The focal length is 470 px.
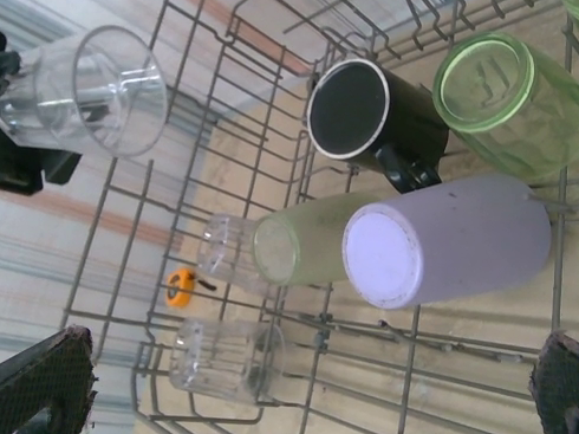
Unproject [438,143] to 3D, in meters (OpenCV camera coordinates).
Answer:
(0.127, -0.062, 0.387)

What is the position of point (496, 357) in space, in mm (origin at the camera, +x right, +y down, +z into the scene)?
(156, 106, 346)

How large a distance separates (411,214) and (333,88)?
161mm

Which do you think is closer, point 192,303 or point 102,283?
point 192,303

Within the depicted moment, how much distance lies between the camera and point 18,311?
0.75 m

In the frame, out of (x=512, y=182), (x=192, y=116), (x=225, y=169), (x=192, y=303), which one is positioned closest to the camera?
(x=512, y=182)

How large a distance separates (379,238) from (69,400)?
0.20 metres

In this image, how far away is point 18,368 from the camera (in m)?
0.08

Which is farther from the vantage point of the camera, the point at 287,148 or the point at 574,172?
the point at 287,148

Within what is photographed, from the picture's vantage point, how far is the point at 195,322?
452 mm

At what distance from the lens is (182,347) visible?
1.486ft

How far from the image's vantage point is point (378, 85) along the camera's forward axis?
1.108ft

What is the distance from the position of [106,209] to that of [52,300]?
173mm

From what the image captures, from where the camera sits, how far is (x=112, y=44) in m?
0.29

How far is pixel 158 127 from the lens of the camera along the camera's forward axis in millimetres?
325

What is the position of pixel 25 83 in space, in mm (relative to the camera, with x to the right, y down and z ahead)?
(-163, -83, 290)

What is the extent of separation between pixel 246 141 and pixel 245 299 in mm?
251

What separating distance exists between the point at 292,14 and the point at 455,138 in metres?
0.29

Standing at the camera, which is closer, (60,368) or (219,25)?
(60,368)

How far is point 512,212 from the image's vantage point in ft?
0.93

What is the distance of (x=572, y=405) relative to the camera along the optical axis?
3.13 inches

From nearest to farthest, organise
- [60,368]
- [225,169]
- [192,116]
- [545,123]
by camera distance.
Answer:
[60,368] → [545,123] → [225,169] → [192,116]

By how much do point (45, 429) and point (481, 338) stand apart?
13.49 inches
